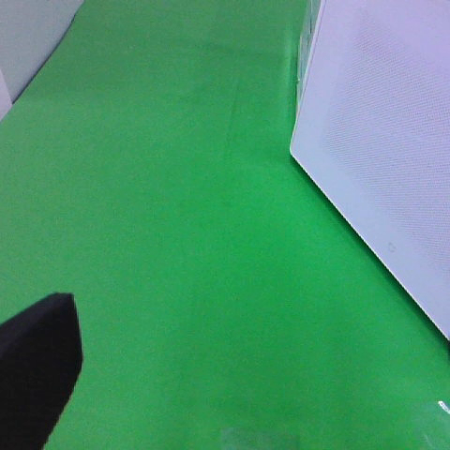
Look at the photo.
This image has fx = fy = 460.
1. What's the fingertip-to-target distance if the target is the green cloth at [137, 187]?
39.7 cm
